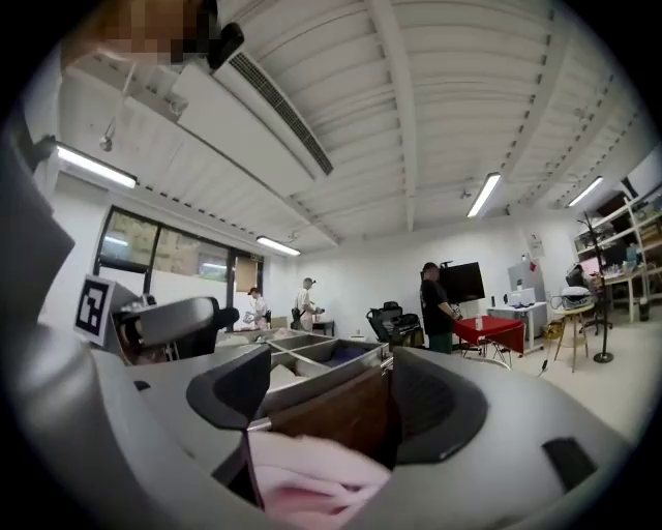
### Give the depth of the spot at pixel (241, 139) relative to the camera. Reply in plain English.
Estimated at 1.01 meters.

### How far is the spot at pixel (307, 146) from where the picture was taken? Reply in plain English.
Approximately 1.21 meters.

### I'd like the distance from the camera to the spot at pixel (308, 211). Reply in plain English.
Looks like 2.78 meters.

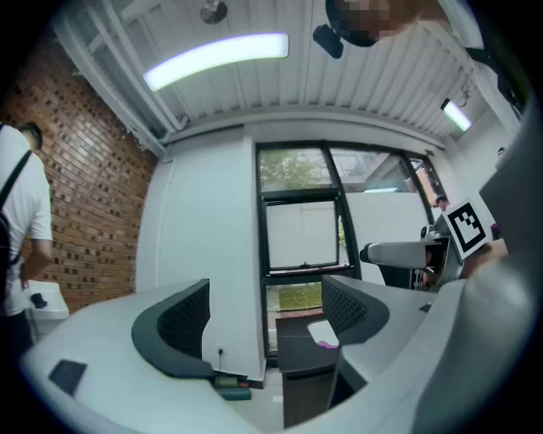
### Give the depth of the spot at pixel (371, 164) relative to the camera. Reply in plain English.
Estimated at 1.54 meters.

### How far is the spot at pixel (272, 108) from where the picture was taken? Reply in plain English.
Approximately 1.28 meters.

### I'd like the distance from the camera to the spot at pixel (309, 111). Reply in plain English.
Looks like 1.26 meters.

